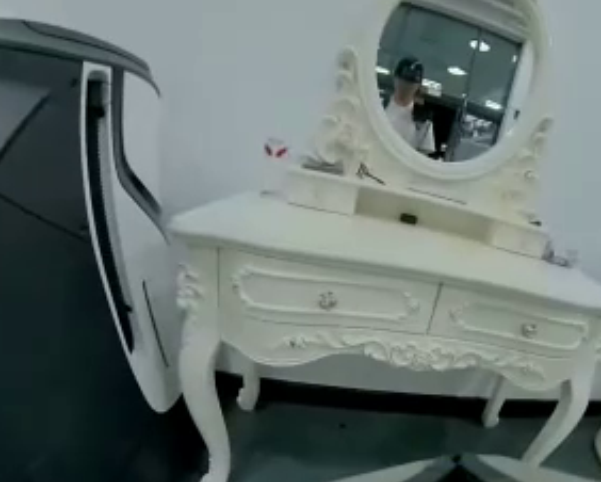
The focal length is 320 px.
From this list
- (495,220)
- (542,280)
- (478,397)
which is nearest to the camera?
(542,280)

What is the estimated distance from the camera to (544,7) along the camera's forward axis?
0.661m

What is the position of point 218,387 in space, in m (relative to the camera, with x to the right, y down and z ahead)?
(-0.339, 0.533, 1.224)

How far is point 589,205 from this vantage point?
2.450 feet

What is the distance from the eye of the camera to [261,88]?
0.859 metres

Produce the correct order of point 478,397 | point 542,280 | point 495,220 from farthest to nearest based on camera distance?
point 478,397, point 495,220, point 542,280

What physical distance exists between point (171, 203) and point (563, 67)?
3.838 ft

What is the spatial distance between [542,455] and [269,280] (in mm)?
875

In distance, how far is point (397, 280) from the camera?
0.551 metres

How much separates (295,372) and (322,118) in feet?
2.776

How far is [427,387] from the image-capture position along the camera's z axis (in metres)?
1.075

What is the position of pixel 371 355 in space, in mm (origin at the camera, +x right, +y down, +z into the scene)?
(129, 222, 600)

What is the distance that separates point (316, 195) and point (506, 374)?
0.614 metres

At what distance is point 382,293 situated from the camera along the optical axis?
563mm

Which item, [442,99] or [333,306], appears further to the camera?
[442,99]

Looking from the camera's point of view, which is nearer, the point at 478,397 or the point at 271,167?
the point at 271,167

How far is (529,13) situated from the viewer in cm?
67.3

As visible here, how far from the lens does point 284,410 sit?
114.9 centimetres

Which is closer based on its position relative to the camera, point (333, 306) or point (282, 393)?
point (333, 306)

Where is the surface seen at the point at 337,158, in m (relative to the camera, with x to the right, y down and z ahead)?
(0.092, -0.222, 0.892)

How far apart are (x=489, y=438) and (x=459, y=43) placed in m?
1.368

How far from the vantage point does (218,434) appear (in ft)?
2.502

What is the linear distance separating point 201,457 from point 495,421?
3.566 feet
